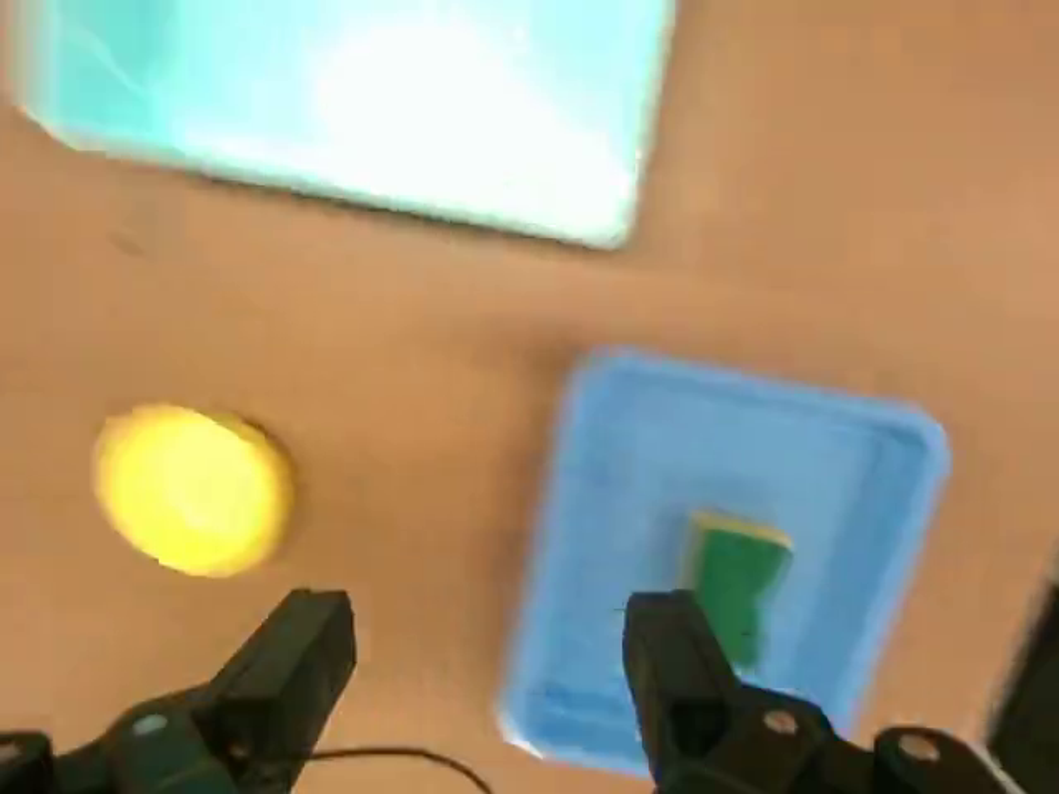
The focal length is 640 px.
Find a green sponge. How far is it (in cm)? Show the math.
Position in the image: (737, 558)
Edge pixels: (685, 576), (766, 601)
Size in the image = sqrt((766 - 685)**2 + (601 - 576)**2) = 85 px
Actual size ~ 6.0 cm
Distance = focal length * actual size / size in the image = 640 * 6.0 / 85 = 45.2 cm
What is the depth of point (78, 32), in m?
0.36
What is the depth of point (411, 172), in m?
0.43
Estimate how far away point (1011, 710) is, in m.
0.51
